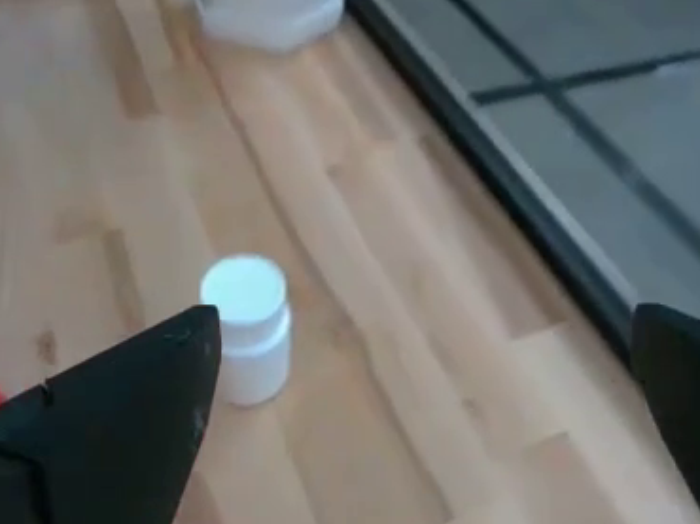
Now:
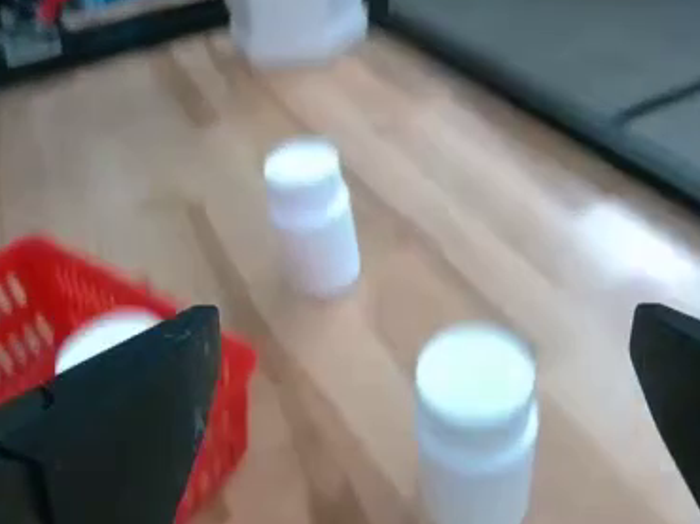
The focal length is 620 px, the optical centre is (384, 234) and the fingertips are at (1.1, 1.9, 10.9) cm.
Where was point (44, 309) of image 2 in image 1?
out of view
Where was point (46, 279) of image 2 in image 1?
out of view
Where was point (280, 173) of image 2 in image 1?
[227, 301]
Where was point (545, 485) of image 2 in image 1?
out of view
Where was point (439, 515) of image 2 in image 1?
out of view
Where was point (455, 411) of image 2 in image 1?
out of view
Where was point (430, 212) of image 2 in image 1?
[368, 301]
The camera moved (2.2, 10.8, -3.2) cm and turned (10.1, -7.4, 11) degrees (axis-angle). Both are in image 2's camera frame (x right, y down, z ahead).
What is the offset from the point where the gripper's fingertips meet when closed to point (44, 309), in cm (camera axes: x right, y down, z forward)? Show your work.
Match in image 1: out of view, so can't triangulate
Estimated depth ~ 29.3 cm
Right of the camera = (x - centre x) * depth / focal length = (44 - 384) * 29.3 / 620 = -16.1 cm
Down from the camera = (y - centre y) * depth / focal length = (309 - 234) * 29.3 / 620 = 3.5 cm
From the fingertips = (right, down, depth) - fingertips = (-16.1, 3.5, 29.3) - (1.1, 1.9, 10.9) = (-17.2, 1.6, 18.4) cm
Between the fingers? no
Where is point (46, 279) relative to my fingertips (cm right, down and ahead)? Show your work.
Match in image 1: out of view, so can't triangulate
Estimated depth ~ 28.8 cm
Right of the camera = (x - centre x) * depth / focal length = (46 - 384) * 28.8 / 620 = -15.7 cm
Down from the camera = (y - centre y) * depth / focal length = (279 - 234) * 28.8 / 620 = 2.1 cm
From the fingertips = (right, down, depth) - fingertips = (-15.7, 2.1, 28.8) - (1.1, 1.9, 10.9) = (-16.8, 0.2, 17.9) cm
Between the fingers? no
